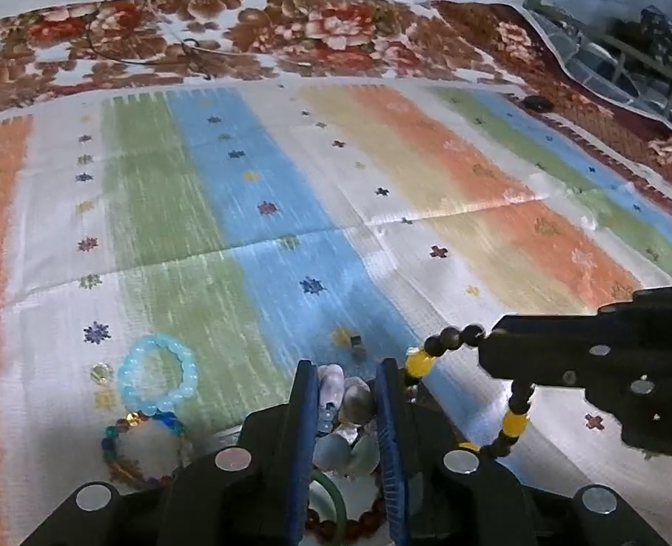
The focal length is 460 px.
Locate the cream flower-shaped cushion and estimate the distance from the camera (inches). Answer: not in the image
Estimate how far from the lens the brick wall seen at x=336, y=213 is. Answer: not in view
the depth at the point at x=550, y=176? Answer: 25.7 inches
What is the depth value of the point at x=156, y=311? Answer: 14.1 inches
Point to a striped cloth. Answer: x=264, y=221
